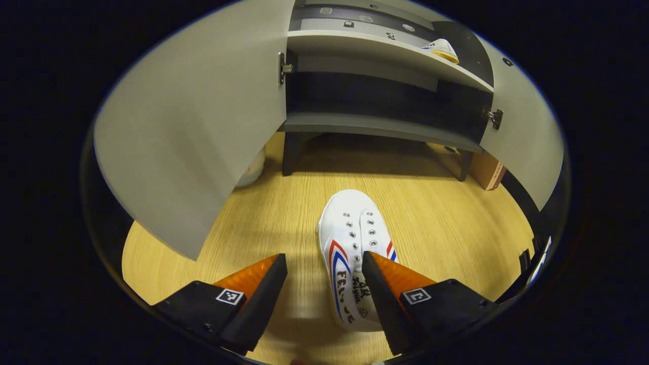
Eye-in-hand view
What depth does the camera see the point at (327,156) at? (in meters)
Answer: 0.377
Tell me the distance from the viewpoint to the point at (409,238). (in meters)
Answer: 0.214
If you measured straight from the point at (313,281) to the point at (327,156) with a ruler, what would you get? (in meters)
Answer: 0.298
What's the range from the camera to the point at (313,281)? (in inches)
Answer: 6.5
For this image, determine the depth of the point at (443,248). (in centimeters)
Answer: 19.2
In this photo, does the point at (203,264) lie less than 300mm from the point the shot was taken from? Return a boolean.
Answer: True
